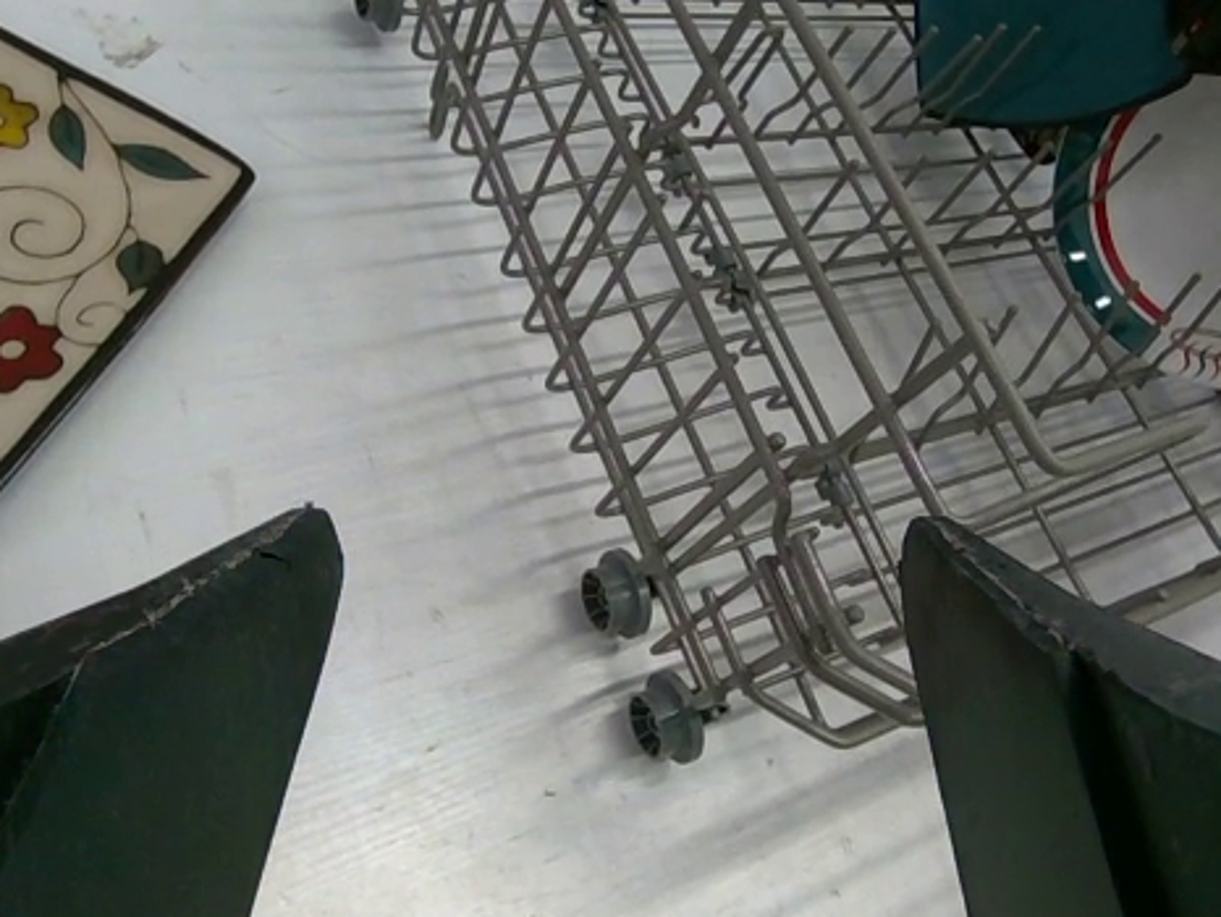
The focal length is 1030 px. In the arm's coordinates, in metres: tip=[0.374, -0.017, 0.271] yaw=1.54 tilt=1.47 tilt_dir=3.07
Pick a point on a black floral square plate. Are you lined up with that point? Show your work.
Black floral square plate: pixel (22, 208)
Spot straight below the gripper: (364, 854)
Offset right in the picture ≈ -0.173 m
Offset up in the picture ≈ 0.228 m
Picture right, in the arm's axes = (cos(yaw), sin(yaw)) = (cos(1.54), sin(1.54)) = (0.031, 1.000)
Picture up, in the arm's axes = (-sin(yaw), cos(yaw)) = (-1.000, 0.031)
Move = offset right · picture right + offset up · picture up = -0.173 · (0.031, 1.000) + 0.228 · (-1.000, 0.031) = (-0.233, -0.166) m
New position = tip + move = (0.374, -0.017) + (-0.233, -0.166) = (0.141, -0.183) m
Distance to move = √((-0.233)² + (-0.166)²) = 0.286 m
Lined up (within 0.02 m)? 0.286 ≥ 0.02, so no
